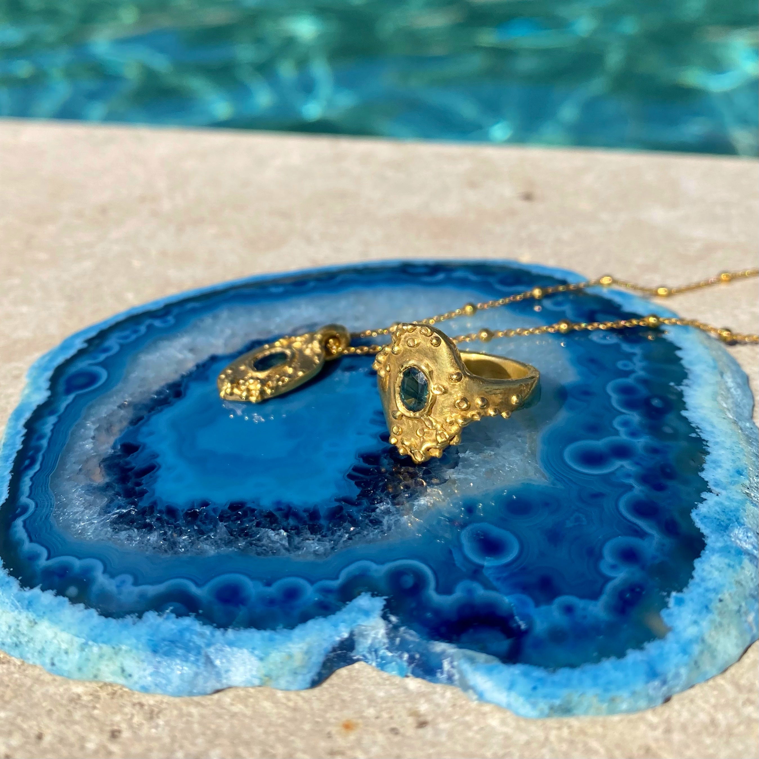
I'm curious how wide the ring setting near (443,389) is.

about 2.2 cm

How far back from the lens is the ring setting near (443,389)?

about 17.2 cm

